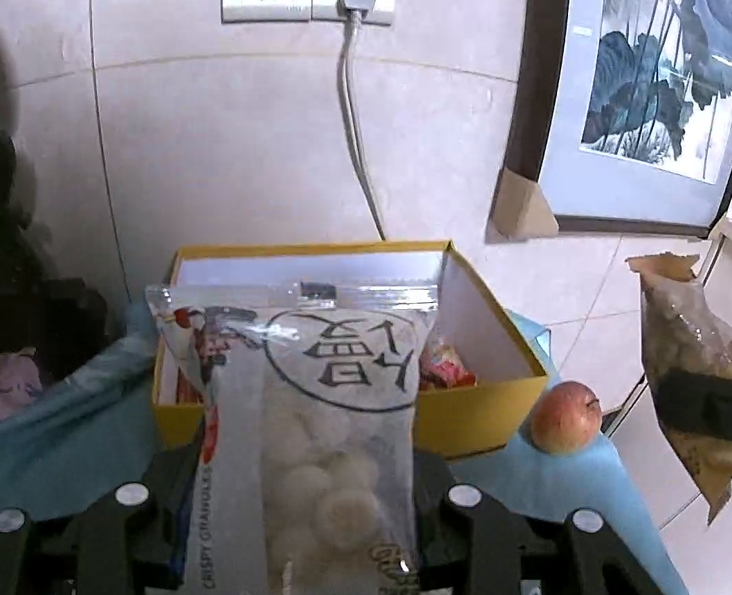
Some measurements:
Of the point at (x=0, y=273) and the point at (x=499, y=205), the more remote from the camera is the point at (x=499, y=205).
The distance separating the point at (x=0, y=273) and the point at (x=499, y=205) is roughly 591 mm.
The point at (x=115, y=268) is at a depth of 435 mm.
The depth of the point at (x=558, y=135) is 472 mm.
